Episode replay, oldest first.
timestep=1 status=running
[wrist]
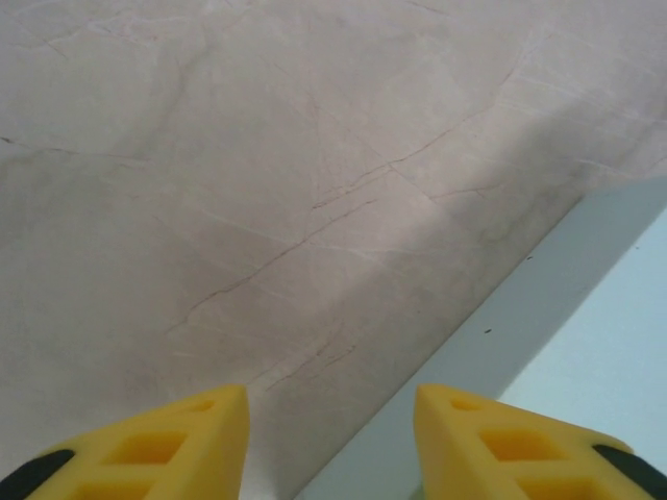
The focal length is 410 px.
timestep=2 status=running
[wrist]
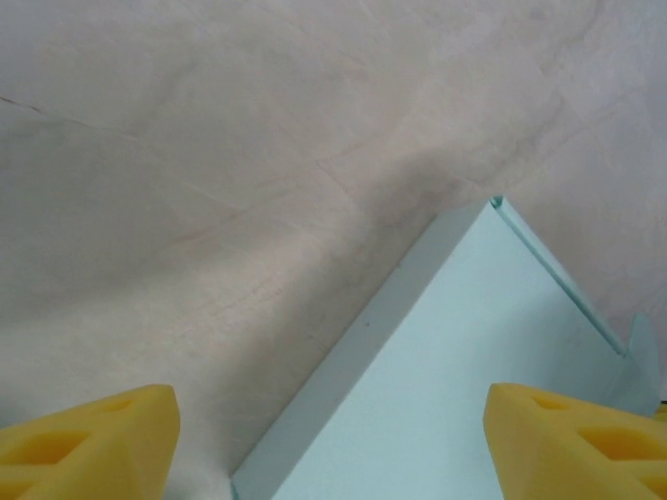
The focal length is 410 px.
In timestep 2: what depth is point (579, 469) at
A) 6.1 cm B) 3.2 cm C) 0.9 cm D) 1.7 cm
A
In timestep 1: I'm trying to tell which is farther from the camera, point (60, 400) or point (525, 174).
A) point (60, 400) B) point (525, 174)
B
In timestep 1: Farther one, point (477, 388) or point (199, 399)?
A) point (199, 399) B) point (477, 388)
B
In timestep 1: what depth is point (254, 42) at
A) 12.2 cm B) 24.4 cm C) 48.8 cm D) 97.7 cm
A
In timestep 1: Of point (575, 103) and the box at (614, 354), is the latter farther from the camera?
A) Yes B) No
B
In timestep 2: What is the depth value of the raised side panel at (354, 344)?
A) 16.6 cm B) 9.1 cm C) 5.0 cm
A
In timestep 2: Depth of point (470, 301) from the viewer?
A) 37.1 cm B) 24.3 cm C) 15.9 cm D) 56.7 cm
C
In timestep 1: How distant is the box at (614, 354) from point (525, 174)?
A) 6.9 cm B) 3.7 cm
A
